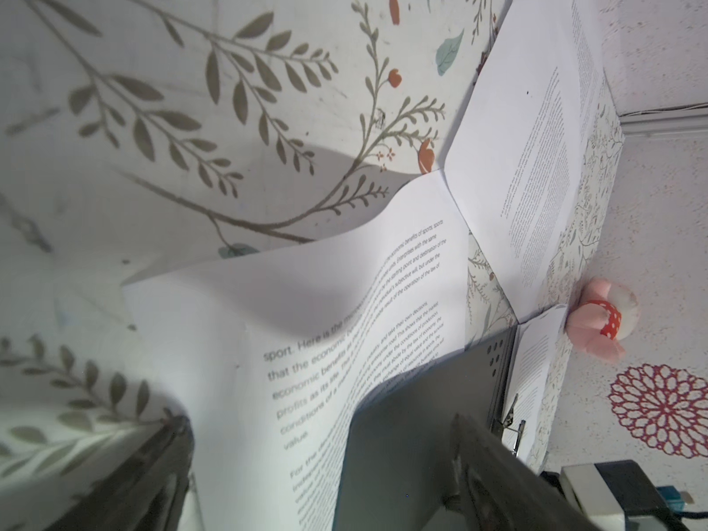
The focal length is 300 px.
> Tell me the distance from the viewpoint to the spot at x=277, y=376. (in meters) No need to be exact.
0.12 meters
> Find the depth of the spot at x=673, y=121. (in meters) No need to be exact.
0.65 meters
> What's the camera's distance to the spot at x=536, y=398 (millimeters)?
505 millimeters
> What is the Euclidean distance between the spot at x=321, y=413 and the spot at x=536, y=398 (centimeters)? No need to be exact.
49 centimeters
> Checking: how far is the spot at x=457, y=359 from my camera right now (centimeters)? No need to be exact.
24 centimeters
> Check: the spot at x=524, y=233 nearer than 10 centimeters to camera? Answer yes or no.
No
